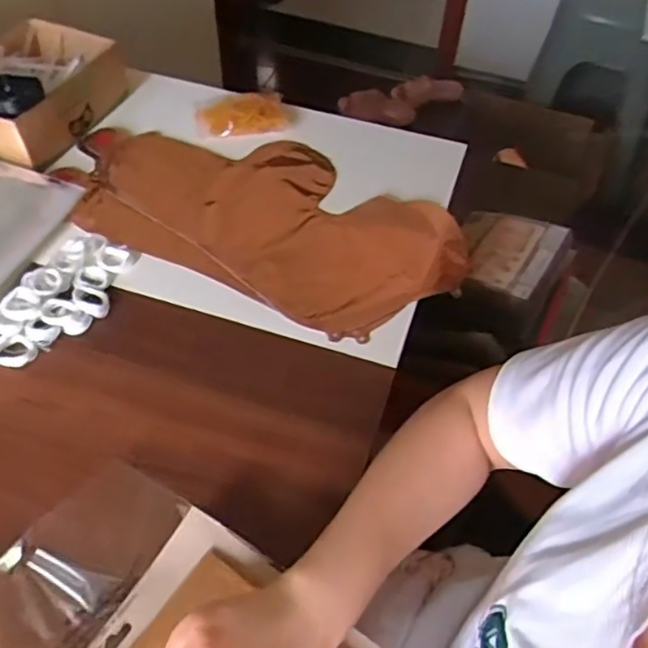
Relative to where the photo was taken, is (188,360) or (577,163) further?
(577,163)

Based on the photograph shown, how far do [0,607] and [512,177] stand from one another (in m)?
1.435

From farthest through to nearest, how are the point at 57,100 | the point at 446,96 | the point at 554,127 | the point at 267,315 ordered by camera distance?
the point at 446,96 → the point at 554,127 → the point at 57,100 → the point at 267,315

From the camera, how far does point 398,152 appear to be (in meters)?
0.799

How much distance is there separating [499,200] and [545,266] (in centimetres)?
70.9

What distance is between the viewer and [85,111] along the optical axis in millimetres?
736

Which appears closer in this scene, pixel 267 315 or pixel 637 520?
pixel 637 520

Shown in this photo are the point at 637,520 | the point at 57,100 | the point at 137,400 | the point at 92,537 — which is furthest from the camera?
the point at 57,100

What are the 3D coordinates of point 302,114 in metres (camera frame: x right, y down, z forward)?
(-0.027, -0.261, 0.785)

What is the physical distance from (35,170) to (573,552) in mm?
632

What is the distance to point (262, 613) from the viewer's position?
0.358 meters

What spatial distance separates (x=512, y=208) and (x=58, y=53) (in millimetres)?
1205

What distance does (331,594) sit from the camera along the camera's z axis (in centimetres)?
37.3

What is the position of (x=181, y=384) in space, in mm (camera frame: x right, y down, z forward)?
(-124, 53, 547)

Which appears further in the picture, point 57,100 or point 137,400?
point 57,100

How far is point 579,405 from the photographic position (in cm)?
36.1

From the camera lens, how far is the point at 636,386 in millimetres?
320

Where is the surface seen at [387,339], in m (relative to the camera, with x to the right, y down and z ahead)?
(0.059, 0.015, 0.584)

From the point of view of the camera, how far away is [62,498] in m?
0.487

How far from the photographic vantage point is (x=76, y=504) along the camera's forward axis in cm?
47.8

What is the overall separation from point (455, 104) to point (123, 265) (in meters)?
2.013

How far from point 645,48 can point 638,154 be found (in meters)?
0.408

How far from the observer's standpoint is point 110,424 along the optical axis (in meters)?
0.517
